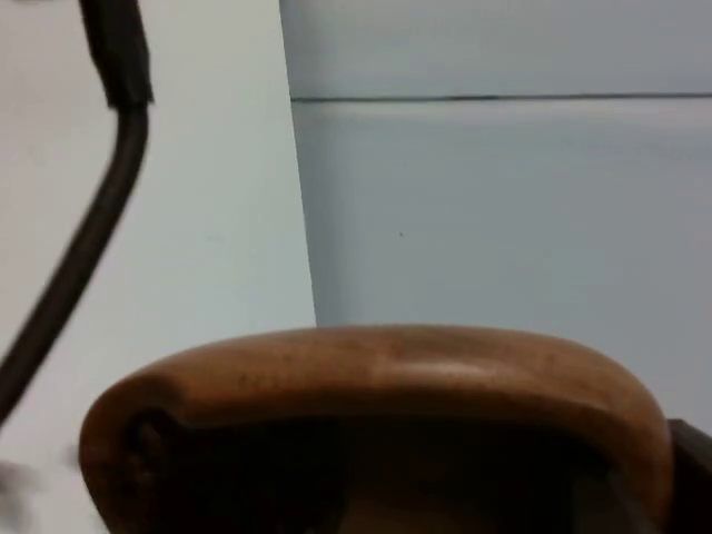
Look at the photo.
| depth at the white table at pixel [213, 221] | 49 cm. |
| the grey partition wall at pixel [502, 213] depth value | 50 cm. |
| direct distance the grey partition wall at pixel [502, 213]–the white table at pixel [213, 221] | 21 cm. |
